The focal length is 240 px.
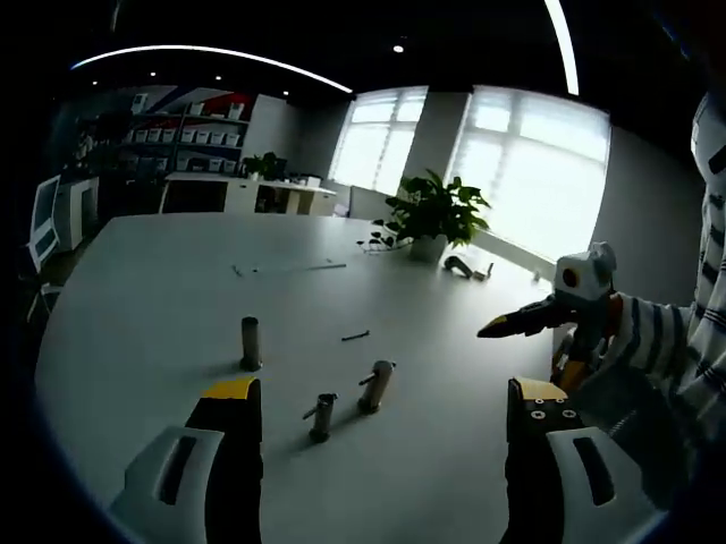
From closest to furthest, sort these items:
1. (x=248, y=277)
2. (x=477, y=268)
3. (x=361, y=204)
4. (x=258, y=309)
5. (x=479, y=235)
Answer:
(x=258, y=309)
(x=248, y=277)
(x=477, y=268)
(x=361, y=204)
(x=479, y=235)

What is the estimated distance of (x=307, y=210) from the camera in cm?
308.8

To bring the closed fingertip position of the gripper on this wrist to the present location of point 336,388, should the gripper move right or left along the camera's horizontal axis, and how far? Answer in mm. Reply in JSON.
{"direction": "left", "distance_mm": 54}

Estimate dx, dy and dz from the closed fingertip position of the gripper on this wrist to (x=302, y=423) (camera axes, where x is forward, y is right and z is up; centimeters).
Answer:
(8.5, -8.1, -8.8)

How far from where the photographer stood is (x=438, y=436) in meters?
0.223

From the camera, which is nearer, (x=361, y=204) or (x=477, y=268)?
(x=477, y=268)

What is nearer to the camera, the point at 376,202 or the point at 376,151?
the point at 376,202

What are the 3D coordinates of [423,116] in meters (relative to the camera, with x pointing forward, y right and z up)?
(2.554, 0.574, 2.084)

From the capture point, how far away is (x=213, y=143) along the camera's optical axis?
325.7 centimetres

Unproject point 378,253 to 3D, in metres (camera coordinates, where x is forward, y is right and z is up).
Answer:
(0.841, -0.003, 0.086)

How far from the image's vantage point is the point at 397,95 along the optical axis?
9.618ft

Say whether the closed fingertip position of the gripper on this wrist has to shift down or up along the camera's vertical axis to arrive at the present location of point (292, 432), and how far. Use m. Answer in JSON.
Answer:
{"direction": "down", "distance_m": 0.091}

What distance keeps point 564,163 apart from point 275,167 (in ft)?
12.321

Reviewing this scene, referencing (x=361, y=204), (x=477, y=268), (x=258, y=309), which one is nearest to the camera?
(x=258, y=309)

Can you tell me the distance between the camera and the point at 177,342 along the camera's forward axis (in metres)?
0.219

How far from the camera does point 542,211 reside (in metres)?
1.954

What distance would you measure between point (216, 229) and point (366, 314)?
57.2cm

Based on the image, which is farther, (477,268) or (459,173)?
(459,173)

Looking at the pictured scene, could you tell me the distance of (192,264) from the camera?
0.397 metres

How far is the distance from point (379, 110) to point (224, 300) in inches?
155.88

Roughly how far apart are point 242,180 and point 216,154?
2.377 meters

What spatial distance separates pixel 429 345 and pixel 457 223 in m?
0.583

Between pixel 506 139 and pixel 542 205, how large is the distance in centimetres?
83.6

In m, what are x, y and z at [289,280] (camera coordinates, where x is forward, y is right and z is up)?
(0.476, -0.186, -0.006)

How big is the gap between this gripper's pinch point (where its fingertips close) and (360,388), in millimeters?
176

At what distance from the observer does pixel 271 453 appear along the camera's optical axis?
0.156 meters

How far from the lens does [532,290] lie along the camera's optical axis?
1062 mm
